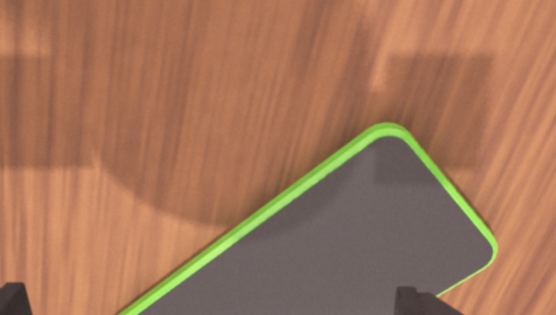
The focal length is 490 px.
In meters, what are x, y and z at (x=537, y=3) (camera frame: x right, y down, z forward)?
(0.081, -0.048, 0.150)

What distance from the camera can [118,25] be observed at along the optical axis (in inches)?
6.27

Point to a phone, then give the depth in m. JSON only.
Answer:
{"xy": [316, 263], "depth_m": 0.187}

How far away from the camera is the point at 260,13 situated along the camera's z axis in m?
0.16

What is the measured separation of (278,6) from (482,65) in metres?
0.07

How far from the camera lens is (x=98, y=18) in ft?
0.52

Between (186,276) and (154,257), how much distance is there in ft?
0.05

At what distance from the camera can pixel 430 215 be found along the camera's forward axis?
17.6cm

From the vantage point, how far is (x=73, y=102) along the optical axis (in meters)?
0.17

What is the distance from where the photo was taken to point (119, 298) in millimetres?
209

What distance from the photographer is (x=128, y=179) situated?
18.4cm

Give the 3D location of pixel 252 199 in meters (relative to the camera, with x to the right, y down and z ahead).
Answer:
(-0.010, 0.016, 0.186)

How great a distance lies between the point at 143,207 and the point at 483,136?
12.7cm

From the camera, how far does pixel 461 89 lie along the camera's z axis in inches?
6.44

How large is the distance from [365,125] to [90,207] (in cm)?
10.8
